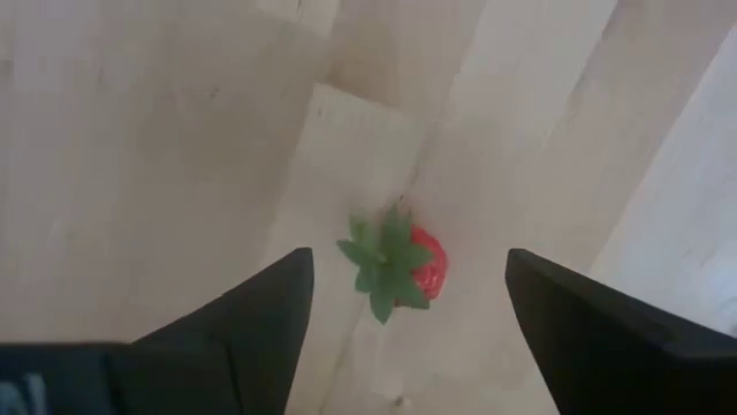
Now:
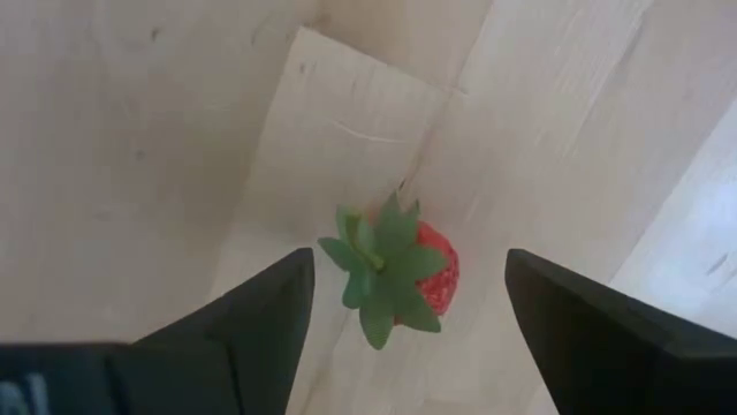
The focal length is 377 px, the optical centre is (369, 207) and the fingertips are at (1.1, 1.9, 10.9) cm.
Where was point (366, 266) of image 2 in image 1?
[373, 261]
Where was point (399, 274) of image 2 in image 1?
[398, 267]
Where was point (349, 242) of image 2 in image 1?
[358, 242]
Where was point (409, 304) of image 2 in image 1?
[406, 290]
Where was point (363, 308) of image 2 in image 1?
[372, 293]
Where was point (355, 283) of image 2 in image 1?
[364, 273]
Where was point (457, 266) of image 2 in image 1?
[446, 259]
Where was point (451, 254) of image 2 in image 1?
[440, 250]
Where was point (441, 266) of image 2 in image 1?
[431, 260]
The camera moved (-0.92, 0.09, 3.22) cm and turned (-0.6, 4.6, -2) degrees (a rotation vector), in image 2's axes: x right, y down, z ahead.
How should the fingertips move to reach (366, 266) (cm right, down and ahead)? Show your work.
Match in image 1: (373, 261)
Lens distortion: small
Corrected for the turn = (373, 261) rotated by (0.6, -4.6, 2) degrees = (341, 257)
Shift in x = 341 - 366 = -25 px
Pixels from centre = 341 - 369 = -28 px
Depth = (focal length * move right - pixels from centre * move ahead) / shift = (377 * (-0.92) - (-28) * 3.22) / (-25) = (-346.84 - (-90.16)) / (-25) = -256.68 / (-25) = 10.3 cm
Right of the camera = (x - centre x) * depth / focal length = (366 - 369) * 10.3 / 377 = -0.1 cm
Down from the camera = (y - centre y) * depth / focal length = (266 - 207) * 10.3 / 377 = 1.6 cm
From the fingertips = (right, down, depth) - fingertips = (-0.1, 1.6, 10.3) - (1.1, 1.9, 10.9) = (-1.2, -0.3, -0.6) cm
Between the fingers? yes
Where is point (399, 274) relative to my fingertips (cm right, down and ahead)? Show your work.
Match in image 1: (398, 267)
Lens distortion: small
Corrected for the turn = (398, 267) rotated by (0.6, -4.6, 2) degrees = (366, 263)
Shift in x = 366 - 399 = -33 px
Pixels from centre = 366 - 369 = -3 px
Depth = (focal length * move right - pixels from centre * move ahead) / shift = (377 * (-0.92) - (-3) * 3.22) / (-33) = (-346.84 - (-9.66)) / (-33) = -337.18 / (-33) = 10.2 cm
Right of the camera = (x - centre x) * depth / focal length = (399 - 369) * 10.2 / 377 = 0.8 cm
Down from the camera = (y - centre y) * depth / focal length = (274 - 207) * 10.2 / 377 = 1.8 cm
From the fingertips = (right, down, depth) - fingertips = (0.8, 1.8, 10.2) - (1.1, 1.9, 10.9) = (-0.3, -0.1, -0.7) cm
Between the fingers? yes
